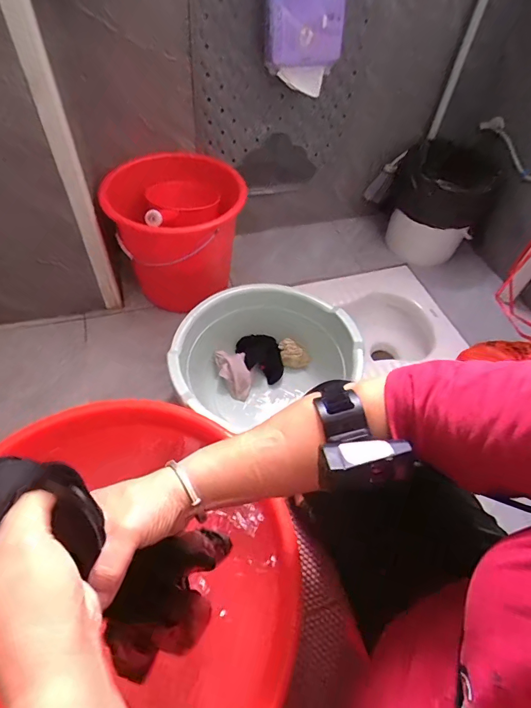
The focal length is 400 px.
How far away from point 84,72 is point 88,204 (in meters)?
0.325

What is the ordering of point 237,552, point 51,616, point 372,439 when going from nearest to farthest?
point 51,616 < point 372,439 < point 237,552

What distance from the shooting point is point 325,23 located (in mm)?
832

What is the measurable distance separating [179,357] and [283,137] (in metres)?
0.670

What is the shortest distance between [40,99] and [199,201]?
15.30 inches

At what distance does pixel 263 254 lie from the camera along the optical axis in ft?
3.947

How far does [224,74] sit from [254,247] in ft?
1.417

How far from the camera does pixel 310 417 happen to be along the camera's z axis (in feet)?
1.076

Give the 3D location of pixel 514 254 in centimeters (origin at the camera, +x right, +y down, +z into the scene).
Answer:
(83.8, -33.5, 134.4)

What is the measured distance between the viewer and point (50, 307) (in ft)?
3.229

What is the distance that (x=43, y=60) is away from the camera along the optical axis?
0.631m

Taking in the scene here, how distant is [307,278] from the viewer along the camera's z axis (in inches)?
47.35

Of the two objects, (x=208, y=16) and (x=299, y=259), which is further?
(x=299, y=259)

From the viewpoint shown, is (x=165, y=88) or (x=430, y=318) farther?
(x=430, y=318)

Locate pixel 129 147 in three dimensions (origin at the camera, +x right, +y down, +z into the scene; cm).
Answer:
(-36.0, -54.7, 105.6)

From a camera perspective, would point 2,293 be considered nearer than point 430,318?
Yes

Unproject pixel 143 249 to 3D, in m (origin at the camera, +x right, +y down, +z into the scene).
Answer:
(-0.272, -0.233, 0.891)

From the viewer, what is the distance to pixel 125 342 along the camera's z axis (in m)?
0.932

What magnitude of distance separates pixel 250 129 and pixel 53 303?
25.76 inches

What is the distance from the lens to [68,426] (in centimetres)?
67.3

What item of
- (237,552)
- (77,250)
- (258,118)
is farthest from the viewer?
(258,118)

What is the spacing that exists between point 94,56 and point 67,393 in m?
0.730

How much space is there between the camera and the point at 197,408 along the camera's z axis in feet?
2.336
